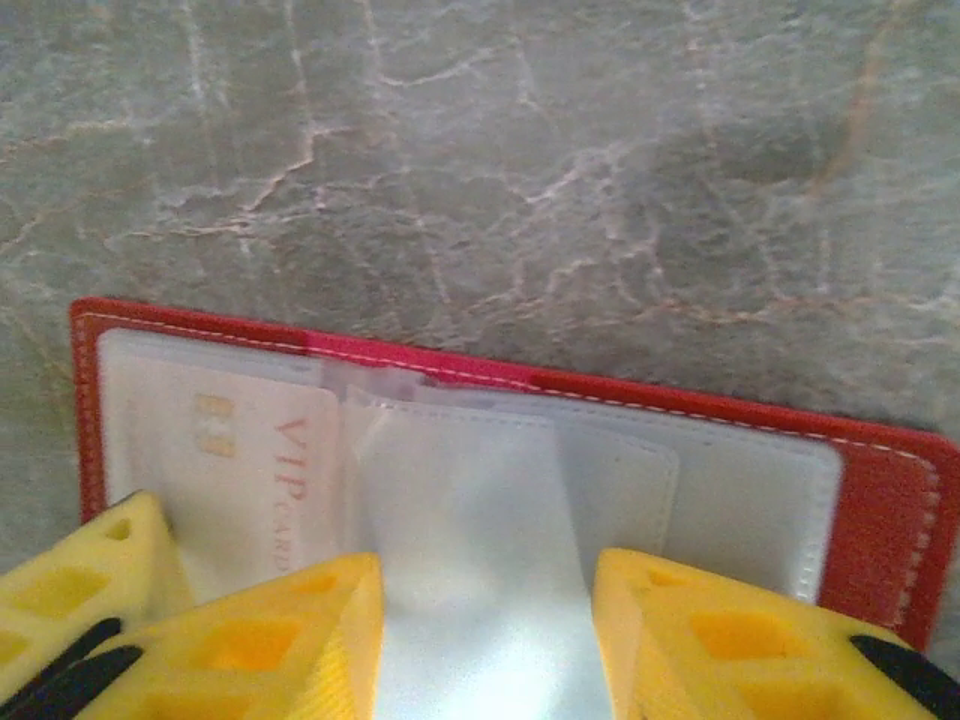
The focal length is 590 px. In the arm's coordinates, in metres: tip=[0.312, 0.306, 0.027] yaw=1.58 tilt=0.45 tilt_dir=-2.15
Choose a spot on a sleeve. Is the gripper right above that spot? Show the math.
Sleeve: at (707, 495)
Where the gripper would land: (500, 558)
Error right in the image ~ 0.031 m
Error up in the image ~ 0.015 m
Image right, in the arm's axes = (cos(yaw), sin(yaw)) = (cos(1.58), sin(1.58)) = (-0.009, 1.000)
Image up, in the arm's axes = (-sin(yaw), cos(yaw)) = (-1.000, -0.009)
Move = error right * image right + error up * image up = 0.031 * (-0.009, 1.000) + 0.015 * (-1.000, -0.009) = (-0.015, 0.031) m
Target = tip + move = (0.312, 0.306) + (-0.015, 0.031) = (0.297, 0.337) m
Length of the move = sqrt((-0.015)**2 + 0.031**2) = 0.034 m
Lined up (within 0.02 m)? 0.034 >= 0.02, so no
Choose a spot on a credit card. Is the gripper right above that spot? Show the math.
Credit card: at (240, 473)
Where the gripper would land: (500, 558)
Error right in the image ~ -0.051 m
Error up in the image ~ 0.009 m
Image right, in the arm's axes = (cos(yaw), sin(yaw)) = (cos(1.58), sin(1.58)) = (-0.009, 1.000)
Image up, in the arm's axes = (-sin(yaw), cos(yaw)) = (-1.000, -0.009)
Move = error right * image right + error up * image up = -0.051 * (-0.009, 1.000) + 0.009 * (-1.000, -0.009) = (-0.009, -0.051) m
Target = tip + move = (0.312, 0.306) + (-0.009, -0.051) = (0.303, 0.255) m
Length of the move = sqrt((-0.009)**2 + (-0.051)**2) = 0.052 m
Lined up (within 0.02 m)? 0.052 >= 0.02, so no
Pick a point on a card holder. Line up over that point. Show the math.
Card holder: at (885, 525)
Where the gripper would land: (500, 558)
Error right in the image ~ 0.054 m
Error up in the image ~ 0.015 m
Image right, in the arm's axes = (cos(yaw), sin(yaw)) = (cos(1.58), sin(1.58)) = (-0.009, 1.000)
Image up, in the arm's axes = (-sin(yaw), cos(yaw)) = (-1.000, -0.009)
Move = error right * image right + error up * image up = 0.054 * (-0.009, 1.000) + 0.015 * (-1.000, -0.009) = (-0.015, 0.054) m
Target = tip + move = (0.312, 0.306) + (-0.015, 0.054) = (0.297, 0.360) m
Length of the move = sqrt((-0.015)**2 + 0.054**2) = 0.056 m
Already lined up (within 0.02 m)? 0.056 >= 0.02, so no
